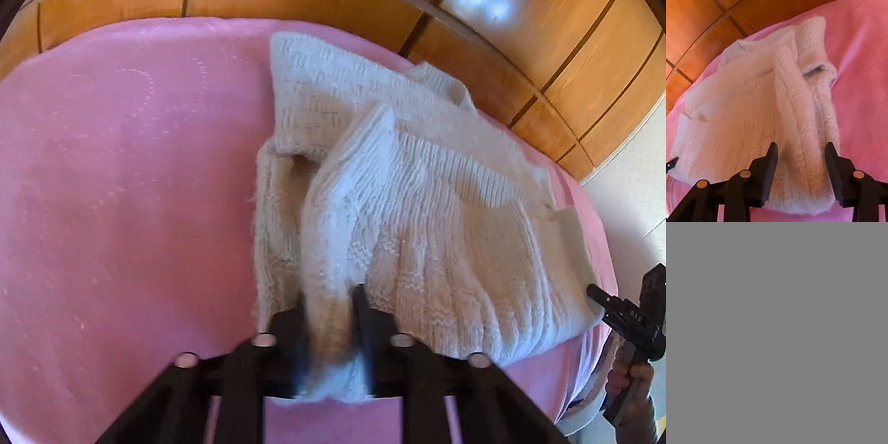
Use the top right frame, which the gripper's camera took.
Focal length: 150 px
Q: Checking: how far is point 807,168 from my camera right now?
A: 10.8 centimetres
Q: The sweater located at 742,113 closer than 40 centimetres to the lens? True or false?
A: true
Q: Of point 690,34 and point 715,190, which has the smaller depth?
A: point 715,190
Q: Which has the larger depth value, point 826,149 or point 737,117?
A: point 737,117
